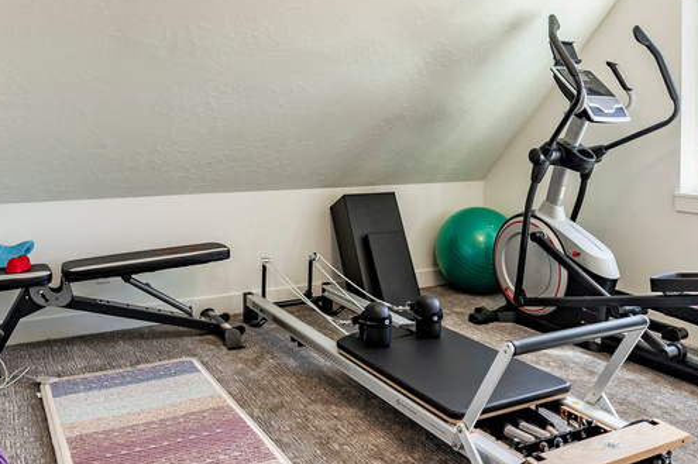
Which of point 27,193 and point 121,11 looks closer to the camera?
point 121,11

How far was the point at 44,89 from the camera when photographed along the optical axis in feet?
10.4

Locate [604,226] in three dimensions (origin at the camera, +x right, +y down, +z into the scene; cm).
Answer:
(160, -6, 446)

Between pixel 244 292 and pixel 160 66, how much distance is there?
1.54m

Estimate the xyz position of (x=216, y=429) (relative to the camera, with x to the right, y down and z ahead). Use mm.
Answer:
(-520, 750, 2798)

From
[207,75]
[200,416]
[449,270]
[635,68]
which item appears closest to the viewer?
[200,416]

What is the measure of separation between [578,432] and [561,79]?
1.92 m

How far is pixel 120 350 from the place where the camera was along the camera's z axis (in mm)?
3733

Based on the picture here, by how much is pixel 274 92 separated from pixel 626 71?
7.13 ft

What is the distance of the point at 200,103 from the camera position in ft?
11.8

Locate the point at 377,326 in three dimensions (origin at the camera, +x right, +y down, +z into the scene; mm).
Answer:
(116, 393, 3080)

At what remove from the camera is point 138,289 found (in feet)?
13.0

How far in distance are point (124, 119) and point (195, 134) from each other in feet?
1.37

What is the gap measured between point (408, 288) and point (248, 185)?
1241 millimetres

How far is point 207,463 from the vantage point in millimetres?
2536

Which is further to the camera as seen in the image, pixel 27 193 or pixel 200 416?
pixel 27 193

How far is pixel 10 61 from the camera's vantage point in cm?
298

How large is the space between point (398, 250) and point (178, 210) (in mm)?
1466

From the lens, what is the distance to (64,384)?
3.22 m

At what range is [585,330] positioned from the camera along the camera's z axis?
222 centimetres

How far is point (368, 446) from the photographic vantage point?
272cm

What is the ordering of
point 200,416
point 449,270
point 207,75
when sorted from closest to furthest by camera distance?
point 200,416, point 207,75, point 449,270

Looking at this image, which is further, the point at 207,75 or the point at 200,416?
the point at 207,75
